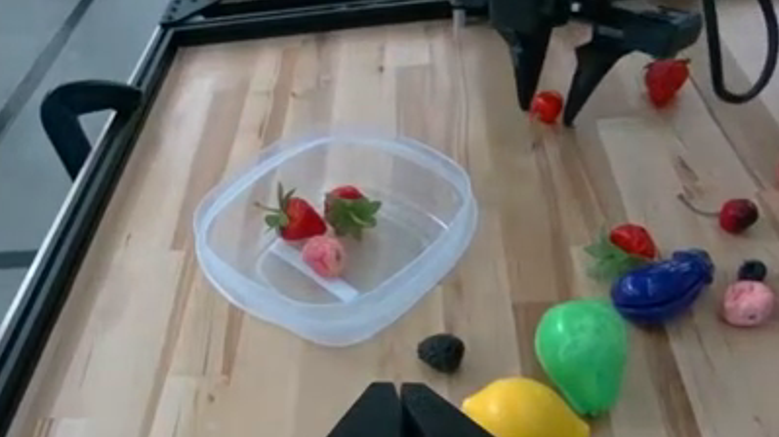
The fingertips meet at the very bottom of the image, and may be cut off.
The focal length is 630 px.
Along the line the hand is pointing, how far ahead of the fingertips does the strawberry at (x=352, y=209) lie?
377 mm
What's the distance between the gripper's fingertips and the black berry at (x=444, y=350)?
275 mm
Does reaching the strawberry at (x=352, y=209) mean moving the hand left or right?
left
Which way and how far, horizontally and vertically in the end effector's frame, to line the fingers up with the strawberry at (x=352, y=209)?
left: 10 mm, down: 38 mm
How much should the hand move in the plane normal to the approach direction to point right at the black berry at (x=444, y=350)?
right: 45 mm, down: 99 mm
